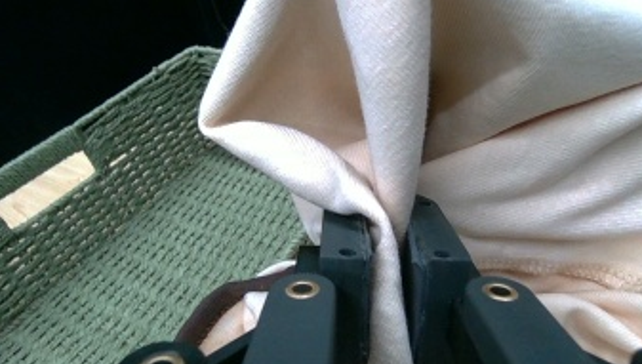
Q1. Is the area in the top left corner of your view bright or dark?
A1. Very dark

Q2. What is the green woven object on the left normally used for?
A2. Holding or storing things

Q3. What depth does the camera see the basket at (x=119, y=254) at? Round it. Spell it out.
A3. Thirty-nine centimetres

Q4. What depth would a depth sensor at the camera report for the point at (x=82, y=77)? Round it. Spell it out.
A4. One hundred twelve centimetres

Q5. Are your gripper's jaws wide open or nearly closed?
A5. Nearly closed

